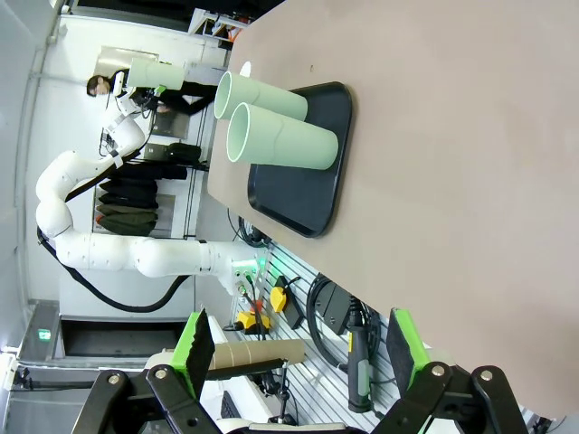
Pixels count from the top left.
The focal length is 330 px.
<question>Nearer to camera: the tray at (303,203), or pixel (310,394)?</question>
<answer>The tray at (303,203)</answer>
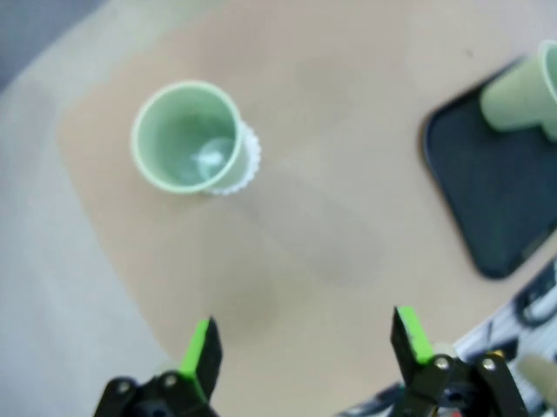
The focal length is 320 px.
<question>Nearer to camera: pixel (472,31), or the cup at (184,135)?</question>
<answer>The cup at (184,135)</answer>
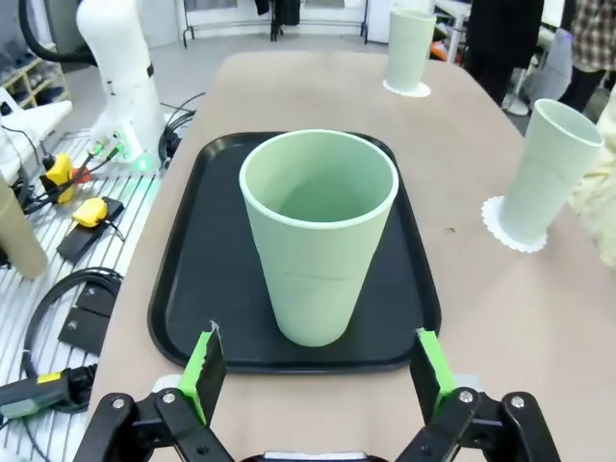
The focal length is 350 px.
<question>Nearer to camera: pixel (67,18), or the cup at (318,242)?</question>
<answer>The cup at (318,242)</answer>
